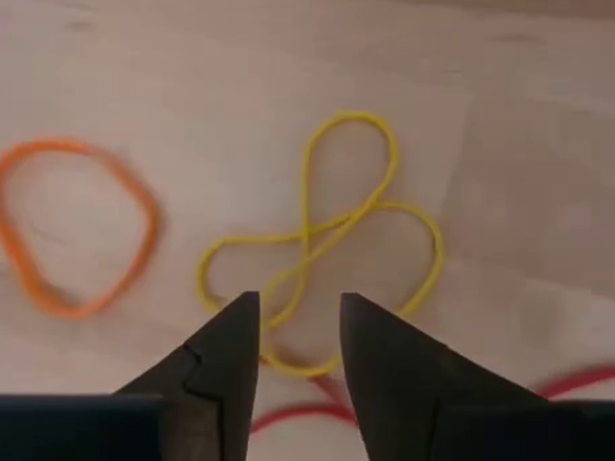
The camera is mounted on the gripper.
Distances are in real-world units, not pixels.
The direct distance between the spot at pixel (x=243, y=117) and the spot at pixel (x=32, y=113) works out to 7.3 centimetres.
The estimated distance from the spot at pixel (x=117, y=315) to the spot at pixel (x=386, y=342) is 10.1 centimetres.
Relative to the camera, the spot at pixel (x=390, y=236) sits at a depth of 13.1 centimetres.
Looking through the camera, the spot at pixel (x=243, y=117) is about 13.2 centimetres away.
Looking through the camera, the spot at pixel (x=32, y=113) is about 13.8 centimetres away.
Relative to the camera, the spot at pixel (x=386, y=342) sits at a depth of 7.7 centimetres.
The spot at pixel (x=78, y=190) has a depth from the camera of 13.9 centimetres.
